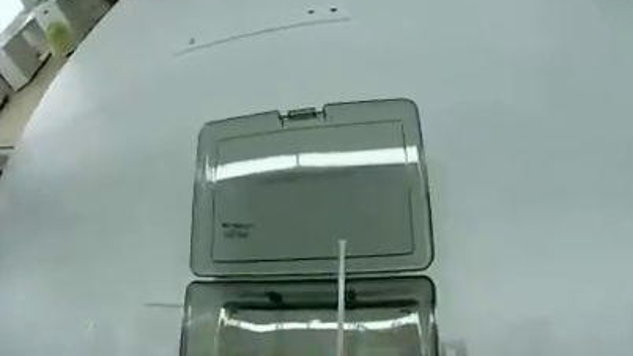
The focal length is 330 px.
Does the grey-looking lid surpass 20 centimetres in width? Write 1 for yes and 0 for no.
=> 0
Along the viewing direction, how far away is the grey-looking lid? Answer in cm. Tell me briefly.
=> It's about 23.0 centimetres away.
